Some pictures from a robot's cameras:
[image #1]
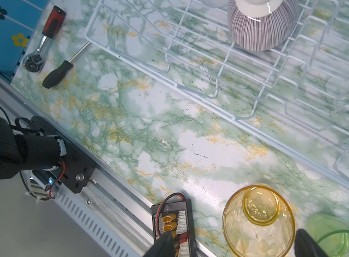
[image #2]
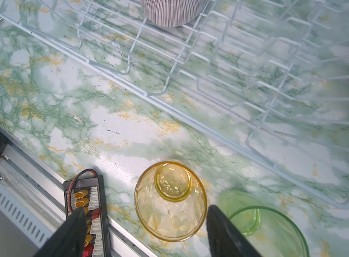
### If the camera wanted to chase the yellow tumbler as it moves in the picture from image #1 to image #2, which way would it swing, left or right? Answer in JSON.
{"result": "left"}

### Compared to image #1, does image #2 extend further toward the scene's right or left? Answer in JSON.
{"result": "right"}

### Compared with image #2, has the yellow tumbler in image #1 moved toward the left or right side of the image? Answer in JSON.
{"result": "right"}

